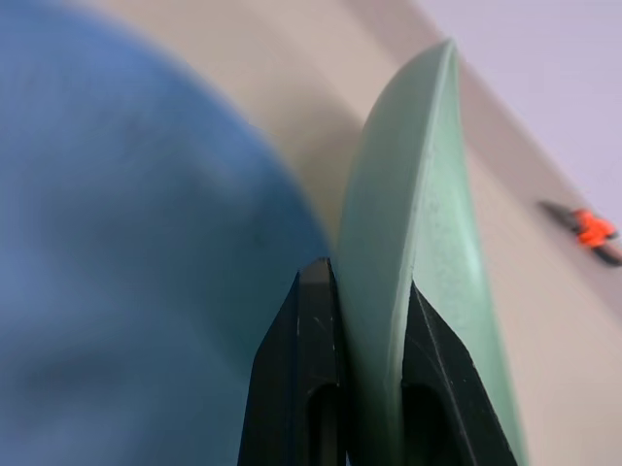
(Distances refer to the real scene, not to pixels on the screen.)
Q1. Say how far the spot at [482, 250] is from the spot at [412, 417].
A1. A string stretched from the spot at [482, 250] to the spot at [412, 417] would measure 226 mm.

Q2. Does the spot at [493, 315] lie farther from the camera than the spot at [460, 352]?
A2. yes

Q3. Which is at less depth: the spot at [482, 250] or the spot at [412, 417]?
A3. Depth-wise, of the spot at [482, 250] and the spot at [412, 417], the nearer is the spot at [412, 417].

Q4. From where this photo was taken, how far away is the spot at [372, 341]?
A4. The picture puts the spot at [372, 341] at a depth of 64 mm.

